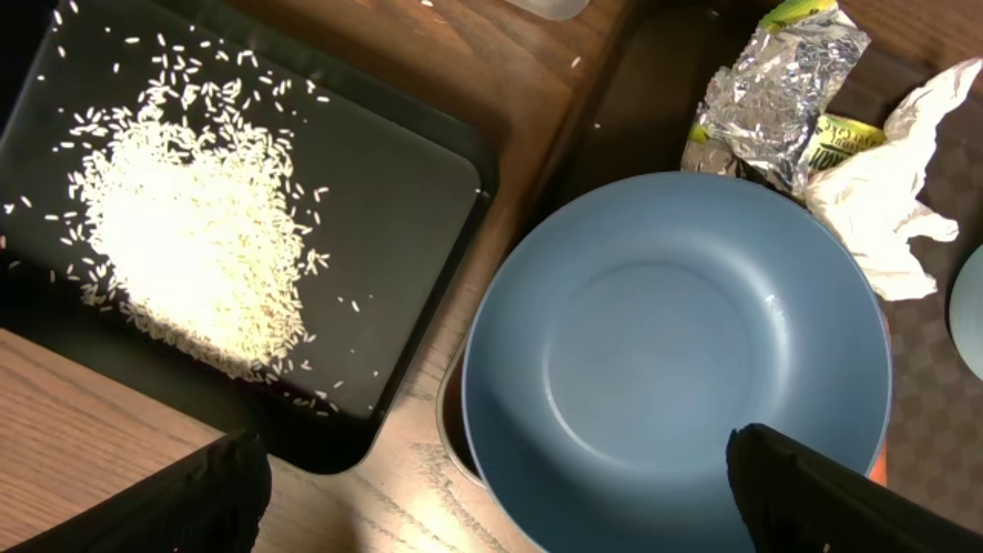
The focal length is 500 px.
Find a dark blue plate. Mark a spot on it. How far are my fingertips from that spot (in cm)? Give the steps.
Where the fingertips would meet: at (490, 454), depth ≈ 9.5 cm
Dark blue plate: at (681, 323), depth ≈ 27.7 cm
Forward = object depth - fingertip depth = 27.7 - 9.5 = 18.2 cm
Right of the fingertips ≈ 10.4 cm
Down from the fingertips ≈ -0.9 cm
Total distance = √(forward² + right² + down²) = √(18.2² + 10.4² + (-0.9)²) = 21.0 cm
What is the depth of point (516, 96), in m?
0.271
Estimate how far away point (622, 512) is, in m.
0.274
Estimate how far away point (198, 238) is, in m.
0.273
